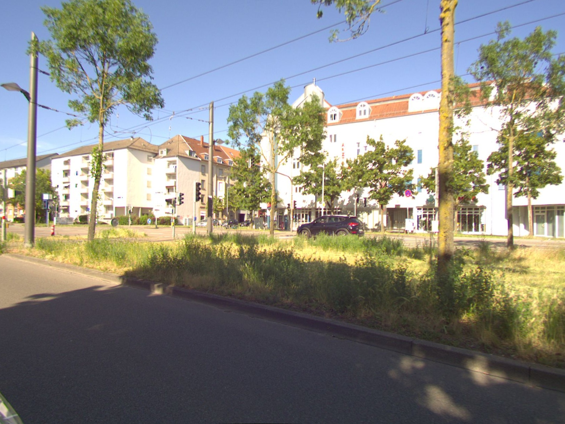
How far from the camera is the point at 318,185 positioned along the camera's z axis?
140 feet

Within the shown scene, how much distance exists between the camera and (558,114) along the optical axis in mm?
12119

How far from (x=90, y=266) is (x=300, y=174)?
4013 cm

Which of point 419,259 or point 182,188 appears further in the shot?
point 182,188

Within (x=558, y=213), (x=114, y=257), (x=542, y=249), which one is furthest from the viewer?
(x=558, y=213)

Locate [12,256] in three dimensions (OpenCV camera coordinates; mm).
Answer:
(-9287, 1488, 11611)

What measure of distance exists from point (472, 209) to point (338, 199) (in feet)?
55.9

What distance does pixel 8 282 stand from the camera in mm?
7435

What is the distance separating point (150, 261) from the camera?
25.8 feet

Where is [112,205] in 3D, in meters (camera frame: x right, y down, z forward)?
(-34.20, -1.32, 69.10)

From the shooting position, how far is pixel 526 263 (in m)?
10.6

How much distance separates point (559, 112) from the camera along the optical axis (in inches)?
485

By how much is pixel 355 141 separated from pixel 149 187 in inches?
1810

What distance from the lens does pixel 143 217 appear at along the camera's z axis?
6591cm

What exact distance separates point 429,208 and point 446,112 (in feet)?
131

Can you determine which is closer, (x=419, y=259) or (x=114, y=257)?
(x=114, y=257)

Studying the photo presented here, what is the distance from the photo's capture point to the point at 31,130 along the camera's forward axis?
13476 millimetres

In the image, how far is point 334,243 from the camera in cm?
1440

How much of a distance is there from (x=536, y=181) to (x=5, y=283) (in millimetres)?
30129

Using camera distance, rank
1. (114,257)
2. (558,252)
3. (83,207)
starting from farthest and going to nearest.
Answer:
(83,207)
(558,252)
(114,257)

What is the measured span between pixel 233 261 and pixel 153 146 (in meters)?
74.4

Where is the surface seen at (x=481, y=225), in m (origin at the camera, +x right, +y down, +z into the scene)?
(23.74, 1.56, 43.78)

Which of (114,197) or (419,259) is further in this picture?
(114,197)
